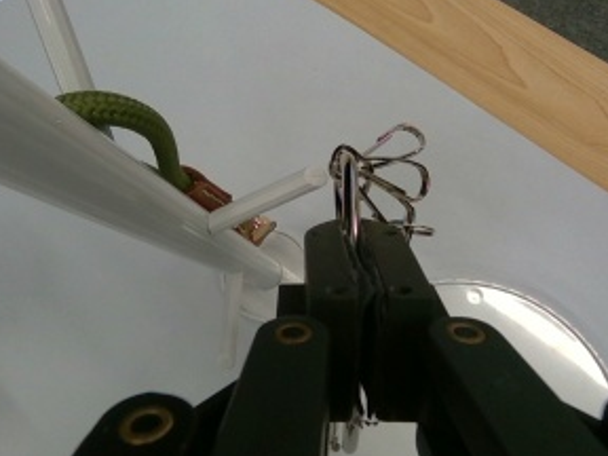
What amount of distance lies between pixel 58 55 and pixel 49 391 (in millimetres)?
273

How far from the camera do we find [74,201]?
0.108 metres

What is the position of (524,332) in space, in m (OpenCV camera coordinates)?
(0.124, 0.059, 0.254)

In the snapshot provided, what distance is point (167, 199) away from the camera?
0.442 ft

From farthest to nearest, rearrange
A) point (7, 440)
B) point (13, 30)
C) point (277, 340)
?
1. point (13, 30)
2. point (7, 440)
3. point (277, 340)

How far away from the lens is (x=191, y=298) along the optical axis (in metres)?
0.304

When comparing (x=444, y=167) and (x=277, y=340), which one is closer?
(x=277, y=340)

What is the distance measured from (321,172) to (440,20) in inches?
10.91

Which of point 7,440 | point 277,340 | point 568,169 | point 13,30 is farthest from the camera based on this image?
point 13,30

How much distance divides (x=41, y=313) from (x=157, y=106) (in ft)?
0.551

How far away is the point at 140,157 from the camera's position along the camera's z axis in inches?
13.15

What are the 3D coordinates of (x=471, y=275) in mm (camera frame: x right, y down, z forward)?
(102, 29, 276)

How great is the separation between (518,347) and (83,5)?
403 millimetres

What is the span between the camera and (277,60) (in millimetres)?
331

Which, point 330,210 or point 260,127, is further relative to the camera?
point 260,127

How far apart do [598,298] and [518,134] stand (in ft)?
0.363

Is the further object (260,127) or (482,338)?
(260,127)

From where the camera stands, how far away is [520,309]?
257mm

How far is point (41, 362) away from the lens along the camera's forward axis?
1.028 ft

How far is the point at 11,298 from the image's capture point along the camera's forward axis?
327mm

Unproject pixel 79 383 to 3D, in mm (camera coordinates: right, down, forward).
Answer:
(-149, 103, 305)

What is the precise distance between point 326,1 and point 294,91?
9.1 cm

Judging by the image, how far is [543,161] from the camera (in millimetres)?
284
